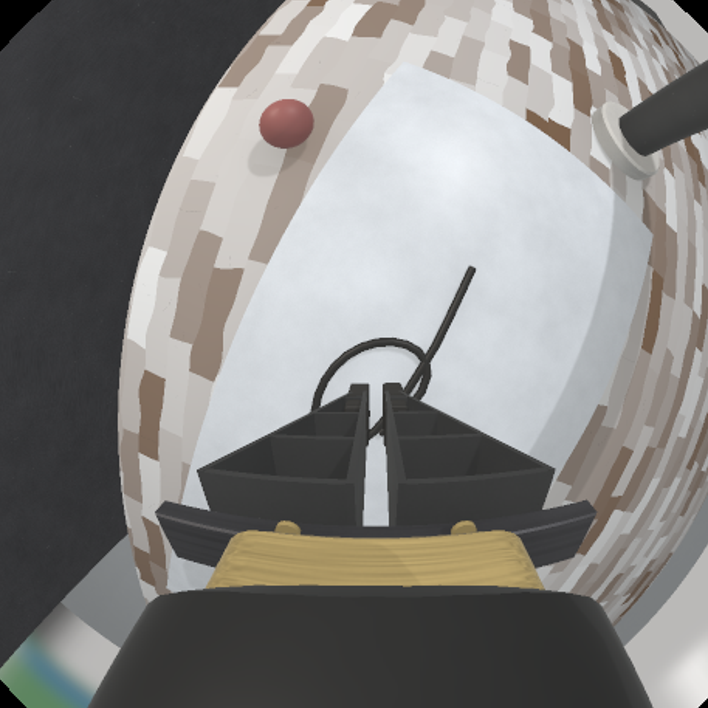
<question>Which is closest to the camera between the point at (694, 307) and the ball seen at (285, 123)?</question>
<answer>The ball seen at (285, 123)</answer>
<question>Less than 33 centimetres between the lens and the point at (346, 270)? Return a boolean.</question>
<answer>True</answer>
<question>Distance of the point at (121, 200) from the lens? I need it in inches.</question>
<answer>14.5 inches</answer>
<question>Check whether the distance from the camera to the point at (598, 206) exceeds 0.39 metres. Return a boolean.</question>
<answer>False</answer>
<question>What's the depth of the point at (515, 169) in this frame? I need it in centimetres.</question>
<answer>18.0 centimetres</answer>
